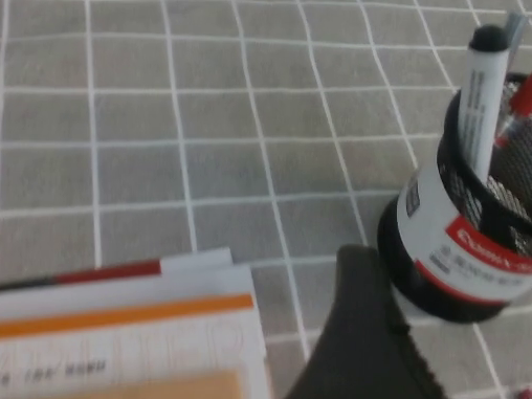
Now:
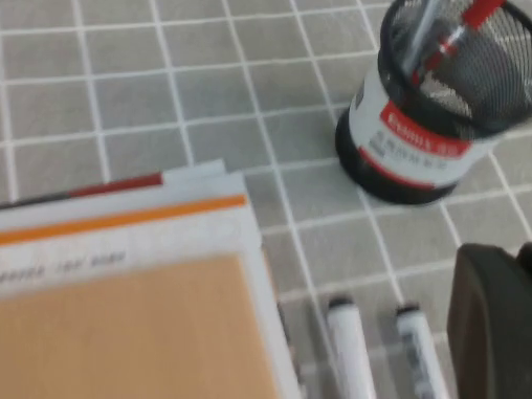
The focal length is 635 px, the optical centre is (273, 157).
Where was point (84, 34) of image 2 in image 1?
[94, 96]
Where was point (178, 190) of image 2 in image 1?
[177, 283]
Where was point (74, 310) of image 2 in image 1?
out of view
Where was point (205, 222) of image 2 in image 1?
[204, 325]
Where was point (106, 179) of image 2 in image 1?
[97, 263]
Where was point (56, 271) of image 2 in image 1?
[23, 380]
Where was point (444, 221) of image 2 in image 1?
[475, 339]
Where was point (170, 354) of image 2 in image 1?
out of view
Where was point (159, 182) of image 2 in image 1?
[156, 272]
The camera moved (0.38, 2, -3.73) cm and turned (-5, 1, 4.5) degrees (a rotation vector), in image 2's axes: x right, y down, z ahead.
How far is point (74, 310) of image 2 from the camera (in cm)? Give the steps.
Same point in image 1: out of view, so can't triangulate
Estimated depth ~ 30.0 cm
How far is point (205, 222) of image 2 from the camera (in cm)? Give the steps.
Same point in image 1: (204, 325)
Lens distortion: small
With the camera's turn undone = (204, 325) rotated by (5, -1, -4.5) degrees = (205, 272)
Disparity in y = 272 - 222 = 50 px
Pixels from centre = 272 - 157 = 115 px
Depth = (focal length * move down - pixels from centre * move ahead) / disparity = (635 * 2 - 115 * (-3.73)) / 50 = (1270 - (-428.95)) / 50 = 1698.95 / 50 = 34.0 cm
